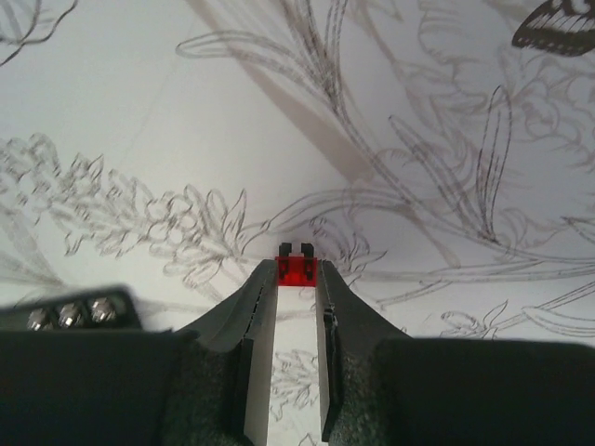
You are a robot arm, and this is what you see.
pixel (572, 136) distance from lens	142 millimeters
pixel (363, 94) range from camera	137 millimeters
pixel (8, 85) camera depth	135 millimeters
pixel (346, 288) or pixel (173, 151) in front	pixel (346, 288)
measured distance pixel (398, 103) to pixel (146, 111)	96 millimeters
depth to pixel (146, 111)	138 millimeters
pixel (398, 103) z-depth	138 millimeters
